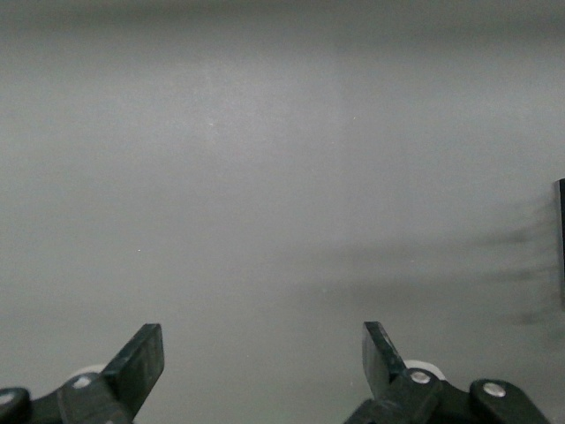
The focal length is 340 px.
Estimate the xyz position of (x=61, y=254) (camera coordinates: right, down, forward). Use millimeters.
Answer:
(-396, 69, 600)

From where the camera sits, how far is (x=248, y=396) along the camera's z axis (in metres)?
0.621

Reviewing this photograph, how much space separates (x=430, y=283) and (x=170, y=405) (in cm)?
52.0

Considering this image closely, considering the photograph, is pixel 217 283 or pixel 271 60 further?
pixel 217 283

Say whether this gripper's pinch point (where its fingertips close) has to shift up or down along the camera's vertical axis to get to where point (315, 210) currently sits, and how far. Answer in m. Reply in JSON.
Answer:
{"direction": "up", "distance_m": 0.071}

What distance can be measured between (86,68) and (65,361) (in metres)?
0.522

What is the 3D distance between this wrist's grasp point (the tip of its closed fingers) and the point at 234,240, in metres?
0.428

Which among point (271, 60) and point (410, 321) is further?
point (410, 321)

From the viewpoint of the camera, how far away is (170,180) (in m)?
0.575

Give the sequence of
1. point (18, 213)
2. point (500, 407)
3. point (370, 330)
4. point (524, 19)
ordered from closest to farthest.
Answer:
point (500, 407), point (370, 330), point (524, 19), point (18, 213)

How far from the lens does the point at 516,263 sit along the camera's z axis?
0.570 metres

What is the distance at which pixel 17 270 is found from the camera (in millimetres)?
608

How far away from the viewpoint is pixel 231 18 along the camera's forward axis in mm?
536

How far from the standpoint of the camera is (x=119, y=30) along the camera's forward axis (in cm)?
54.5

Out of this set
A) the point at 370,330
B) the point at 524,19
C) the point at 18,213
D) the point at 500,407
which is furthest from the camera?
the point at 18,213

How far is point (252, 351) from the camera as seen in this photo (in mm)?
610

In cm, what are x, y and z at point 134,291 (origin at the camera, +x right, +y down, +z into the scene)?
(-26.7, 13.5, 60.4)

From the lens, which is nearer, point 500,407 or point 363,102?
point 500,407

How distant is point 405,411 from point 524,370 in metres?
0.675

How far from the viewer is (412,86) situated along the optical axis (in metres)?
0.539

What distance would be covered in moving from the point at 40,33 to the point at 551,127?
0.834 metres

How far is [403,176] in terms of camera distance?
1.832 feet

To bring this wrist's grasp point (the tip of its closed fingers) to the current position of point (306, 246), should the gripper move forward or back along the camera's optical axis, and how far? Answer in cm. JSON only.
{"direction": "forward", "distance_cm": 41.6}

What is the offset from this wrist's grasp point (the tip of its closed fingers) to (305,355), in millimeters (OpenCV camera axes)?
(45, 186, 442)

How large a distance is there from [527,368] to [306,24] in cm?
69.0

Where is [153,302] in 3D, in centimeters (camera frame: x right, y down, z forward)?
(-23.5, 15.4, 60.5)

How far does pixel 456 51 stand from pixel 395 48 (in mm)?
96
